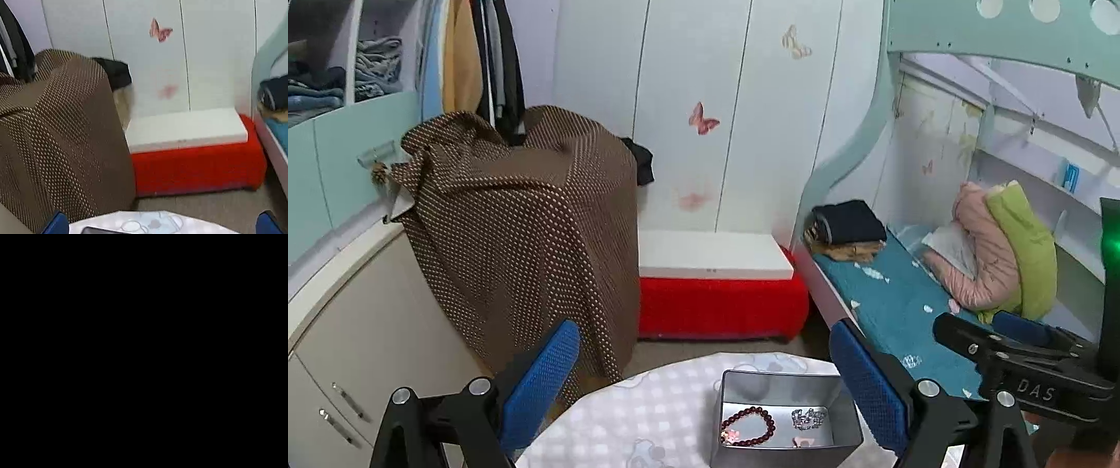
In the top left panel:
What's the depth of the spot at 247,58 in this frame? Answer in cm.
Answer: 118.3 cm
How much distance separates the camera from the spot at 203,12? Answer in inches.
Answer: 43.5 in
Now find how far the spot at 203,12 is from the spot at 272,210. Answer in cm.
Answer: 110.7 cm
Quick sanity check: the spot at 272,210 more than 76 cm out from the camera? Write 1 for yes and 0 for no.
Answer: 1
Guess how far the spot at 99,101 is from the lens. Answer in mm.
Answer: 904 mm
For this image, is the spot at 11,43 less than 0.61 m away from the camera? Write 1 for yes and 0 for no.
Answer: 0
